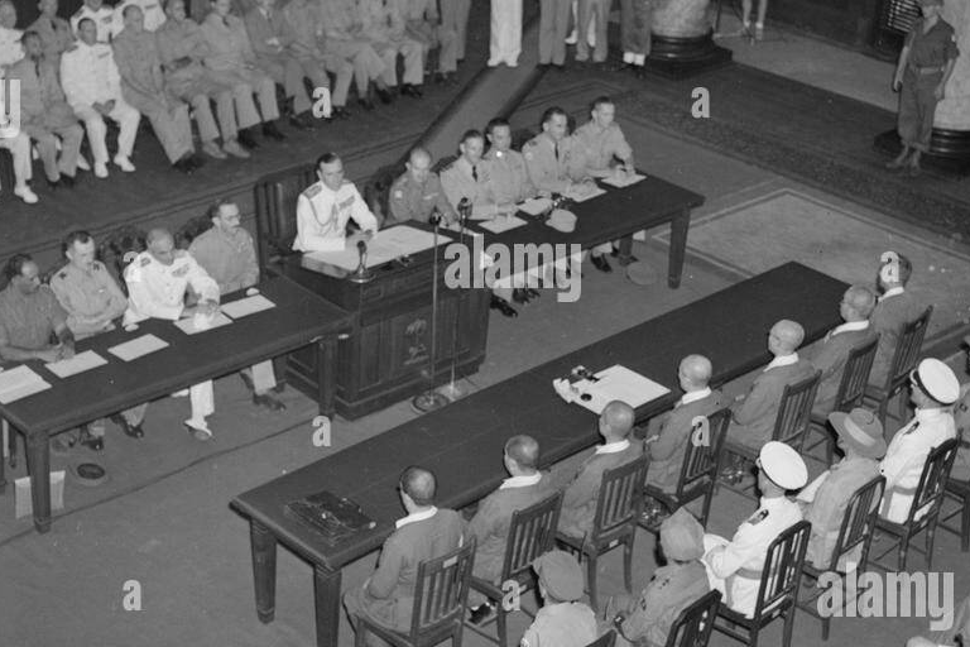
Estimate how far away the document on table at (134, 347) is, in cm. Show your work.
Opposite edges: (107, 351), (168, 345)
Actual size ≈ 33.4 cm
Size in the image = √((168 − 107)² + (351 − 345)²) = 61 px
Focal length ≈ 1740 px
Depth = focal length × actual size ÷ size in the image = 1740 × 33.4 ÷ 61 = 952.7 cm
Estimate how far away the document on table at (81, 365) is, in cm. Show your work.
Opposite edges: (51, 372), (102, 356)
Actual size ≈ 28.9 cm
Size in the image = √((102 − 51)² + (372 − 356)²) = 53 px
Depth = focal length × actual size ÷ size in the image = 1740 × 28.9 ÷ 53 = 948.8 cm
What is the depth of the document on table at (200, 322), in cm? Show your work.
Opposite edges: (178, 327), (224, 315)
Actual size ≈ 26.7 cm
Size in the image = √((224 − 178)² + (327 − 315)²) = 48 px
Depth = focal length × actual size ÷ size in the image = 1740 × 26.7 ÷ 48 = 967.9 cm
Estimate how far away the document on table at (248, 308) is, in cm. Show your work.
Opposite edges: (222, 313), (268, 299)
Actual size ≈ 27.8 cm
Size in the image = √((268 − 222)² + (313 − 299)²) = 48 px
Depth = focal length × actual size ÷ size in the image = 1740 × 27.8 ÷ 48 = 1007.8 cm
